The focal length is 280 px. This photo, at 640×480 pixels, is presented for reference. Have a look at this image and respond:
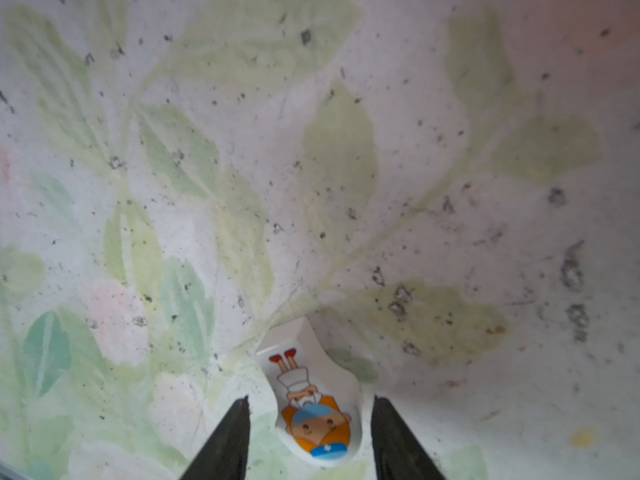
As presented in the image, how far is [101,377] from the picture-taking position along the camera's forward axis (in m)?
0.126

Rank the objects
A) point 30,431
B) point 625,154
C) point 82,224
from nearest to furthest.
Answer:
point 625,154
point 82,224
point 30,431

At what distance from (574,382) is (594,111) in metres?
0.080

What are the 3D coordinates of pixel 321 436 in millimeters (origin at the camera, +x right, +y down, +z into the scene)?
(0, 65, 95)

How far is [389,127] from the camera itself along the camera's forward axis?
0.087m

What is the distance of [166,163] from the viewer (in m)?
0.100

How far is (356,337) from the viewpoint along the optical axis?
103 millimetres

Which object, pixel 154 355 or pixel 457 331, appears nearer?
pixel 457 331

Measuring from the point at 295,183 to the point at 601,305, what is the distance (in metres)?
0.103

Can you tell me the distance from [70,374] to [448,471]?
0.178 metres

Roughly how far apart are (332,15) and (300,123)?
28 millimetres

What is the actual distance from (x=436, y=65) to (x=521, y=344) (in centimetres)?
8.7

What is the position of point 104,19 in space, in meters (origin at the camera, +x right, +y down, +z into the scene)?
(-0.071, -0.068, 0.093)

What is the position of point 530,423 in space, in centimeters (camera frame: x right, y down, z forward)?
(7.6, 6.2, 10.0)

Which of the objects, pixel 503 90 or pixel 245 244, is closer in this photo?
pixel 503 90

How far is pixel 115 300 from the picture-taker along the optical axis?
116 millimetres

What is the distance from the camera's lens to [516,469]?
0.104 meters

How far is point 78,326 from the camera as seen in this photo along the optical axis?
0.122 metres

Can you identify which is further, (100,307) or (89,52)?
(100,307)

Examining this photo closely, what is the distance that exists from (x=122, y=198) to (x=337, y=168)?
0.271 ft

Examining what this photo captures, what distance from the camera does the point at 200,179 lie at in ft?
0.325

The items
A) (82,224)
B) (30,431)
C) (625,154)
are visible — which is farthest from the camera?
(30,431)

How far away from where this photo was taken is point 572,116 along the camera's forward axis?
0.080 meters
